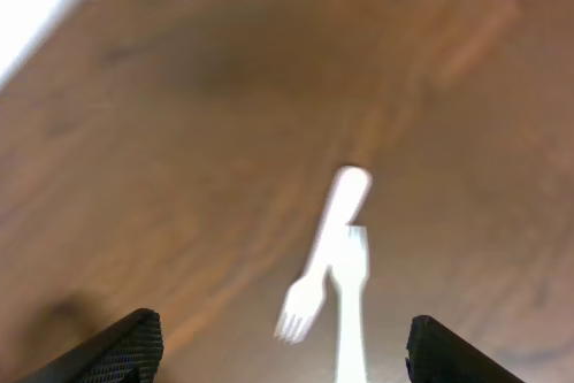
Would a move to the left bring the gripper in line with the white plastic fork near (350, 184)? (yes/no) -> No
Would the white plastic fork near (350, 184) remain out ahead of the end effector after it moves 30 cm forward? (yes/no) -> No
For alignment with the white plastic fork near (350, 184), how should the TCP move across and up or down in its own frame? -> 5.9 cm to the right; 4.9 cm down
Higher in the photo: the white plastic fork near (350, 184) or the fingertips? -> The white plastic fork near (350, 184)
